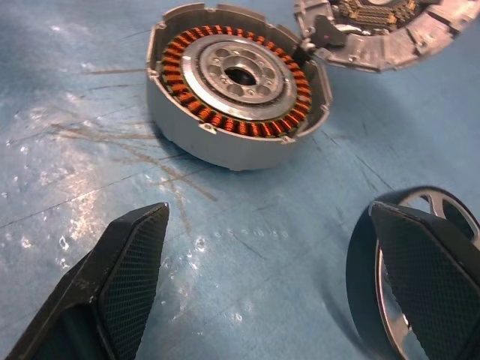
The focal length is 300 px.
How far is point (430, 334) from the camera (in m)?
0.071
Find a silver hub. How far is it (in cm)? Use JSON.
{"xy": [238, 75], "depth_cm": 15.4}
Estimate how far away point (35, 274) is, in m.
0.106
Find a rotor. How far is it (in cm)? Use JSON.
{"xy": [375, 296], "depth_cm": 10.6}
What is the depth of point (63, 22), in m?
0.163
